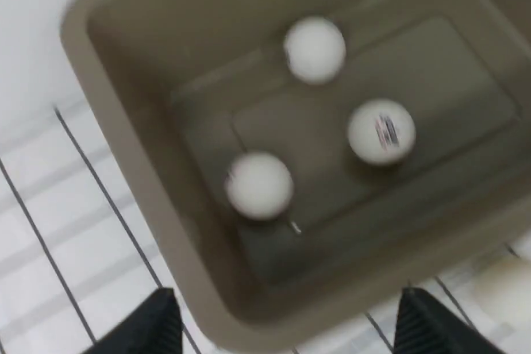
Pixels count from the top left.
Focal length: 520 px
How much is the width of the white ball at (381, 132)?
42 mm
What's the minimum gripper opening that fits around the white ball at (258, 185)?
39 mm
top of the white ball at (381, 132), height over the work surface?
32 mm
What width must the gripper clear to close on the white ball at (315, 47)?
39 mm
